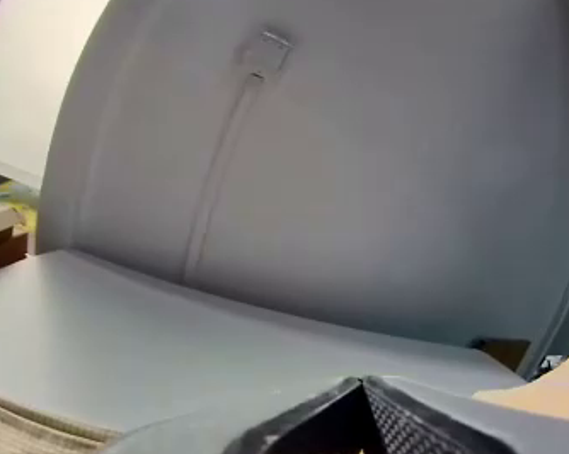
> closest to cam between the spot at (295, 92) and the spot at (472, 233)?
spot at (295, 92)
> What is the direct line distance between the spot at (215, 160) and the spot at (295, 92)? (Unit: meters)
0.221
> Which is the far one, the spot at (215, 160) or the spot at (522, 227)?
spot at (522, 227)
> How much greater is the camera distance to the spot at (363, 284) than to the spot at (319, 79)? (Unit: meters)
0.110
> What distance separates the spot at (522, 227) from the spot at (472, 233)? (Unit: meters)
0.309
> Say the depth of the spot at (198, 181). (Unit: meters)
0.553
